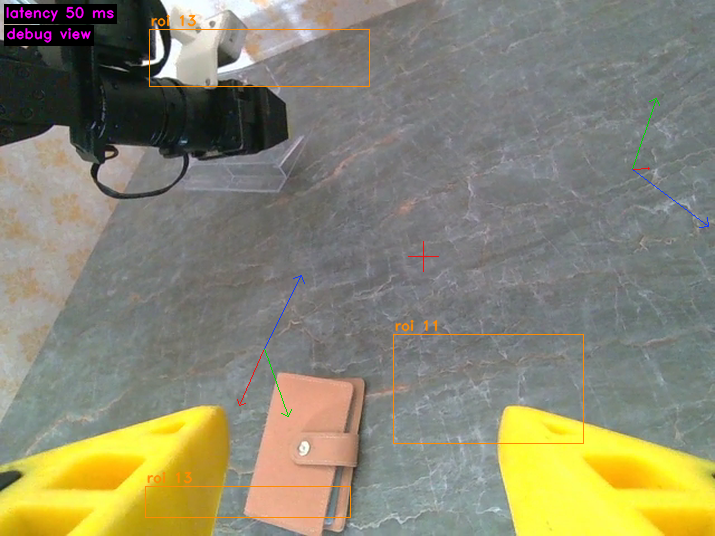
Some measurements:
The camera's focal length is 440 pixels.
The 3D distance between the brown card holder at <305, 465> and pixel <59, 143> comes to 72.2 cm.
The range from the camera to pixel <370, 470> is 30.7 cm.
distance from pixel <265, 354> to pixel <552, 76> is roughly 37.0 cm
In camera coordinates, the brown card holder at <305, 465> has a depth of 31.1 cm.
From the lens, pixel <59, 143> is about 73.2 cm away.
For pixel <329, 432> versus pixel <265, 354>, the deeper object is pixel <265, 354>.
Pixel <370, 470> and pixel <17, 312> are 64.9 cm apart.
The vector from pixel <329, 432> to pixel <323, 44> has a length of 55.4 cm.
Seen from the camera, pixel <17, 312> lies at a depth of 66.5 cm.
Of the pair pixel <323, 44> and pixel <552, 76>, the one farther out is pixel <323, 44>.
